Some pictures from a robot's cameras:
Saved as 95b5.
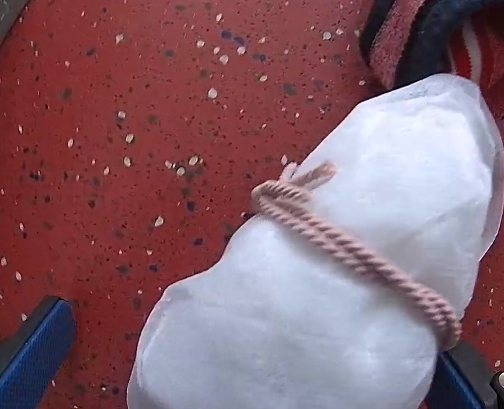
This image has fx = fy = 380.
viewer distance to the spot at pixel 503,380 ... 0.07 m
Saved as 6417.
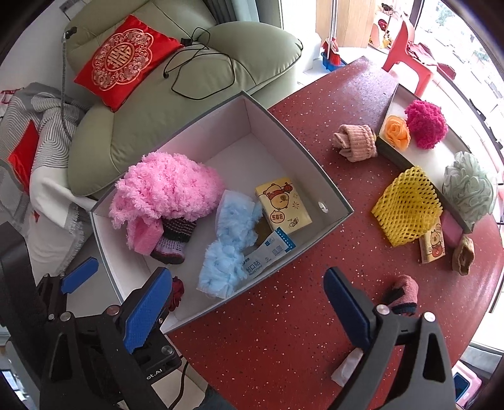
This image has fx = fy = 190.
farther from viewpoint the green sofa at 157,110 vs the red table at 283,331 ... The green sofa
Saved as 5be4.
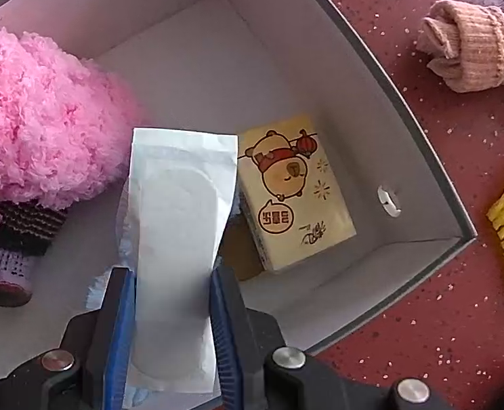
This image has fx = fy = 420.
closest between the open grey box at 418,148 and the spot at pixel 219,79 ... The open grey box at 418,148
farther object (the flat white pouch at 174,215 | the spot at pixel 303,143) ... The spot at pixel 303,143
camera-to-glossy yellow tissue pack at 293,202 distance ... 0.22 m
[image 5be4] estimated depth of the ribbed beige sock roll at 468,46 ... 0.22 m
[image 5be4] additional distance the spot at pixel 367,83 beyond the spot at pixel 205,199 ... 0.04 m
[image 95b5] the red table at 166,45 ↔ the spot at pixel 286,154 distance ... 0.06 m
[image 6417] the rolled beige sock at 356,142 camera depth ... 0.24 m
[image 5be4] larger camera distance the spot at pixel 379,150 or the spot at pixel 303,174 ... The spot at pixel 303,174
